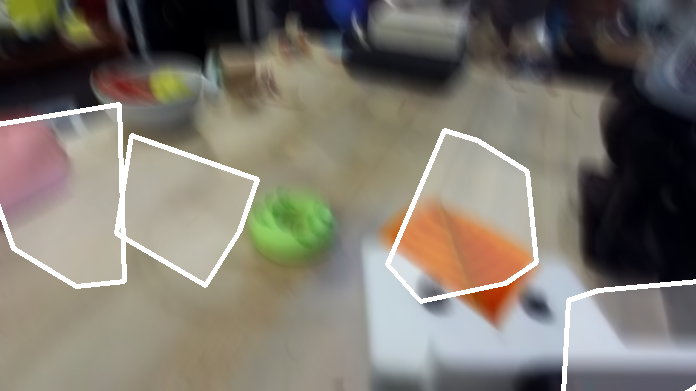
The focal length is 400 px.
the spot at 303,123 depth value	64.1 cm
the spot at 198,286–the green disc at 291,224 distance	11.6 cm
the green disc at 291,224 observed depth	43.3 cm
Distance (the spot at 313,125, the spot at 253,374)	42.4 cm
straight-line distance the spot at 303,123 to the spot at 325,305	36.6 cm
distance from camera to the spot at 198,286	36.2 cm
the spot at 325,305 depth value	35.0 cm
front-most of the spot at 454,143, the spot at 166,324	the spot at 166,324
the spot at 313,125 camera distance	63.8 cm
